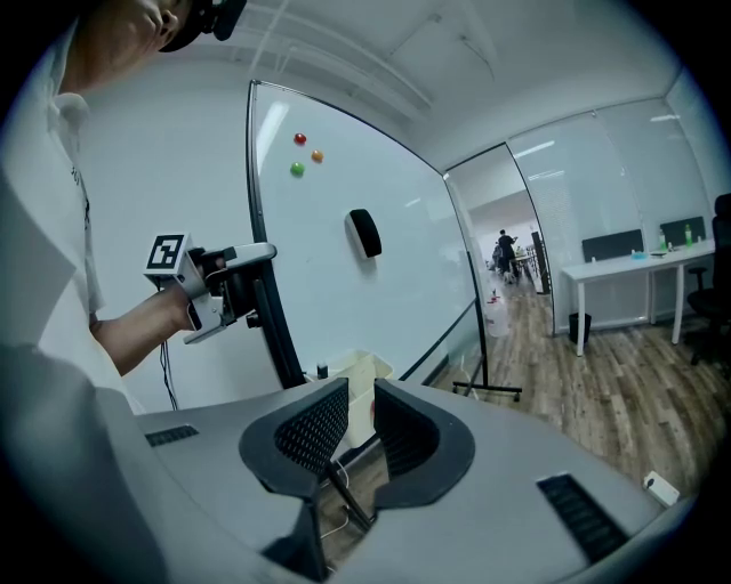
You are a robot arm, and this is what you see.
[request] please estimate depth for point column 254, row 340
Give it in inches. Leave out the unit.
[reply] 27.8
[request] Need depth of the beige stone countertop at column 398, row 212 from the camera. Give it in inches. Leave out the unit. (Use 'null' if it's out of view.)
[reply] null
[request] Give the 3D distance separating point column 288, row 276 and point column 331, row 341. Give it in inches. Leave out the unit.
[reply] 5.6
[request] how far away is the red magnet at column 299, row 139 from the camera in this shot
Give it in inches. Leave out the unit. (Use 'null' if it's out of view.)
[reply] 12.1
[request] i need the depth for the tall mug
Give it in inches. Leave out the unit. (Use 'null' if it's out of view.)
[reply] null
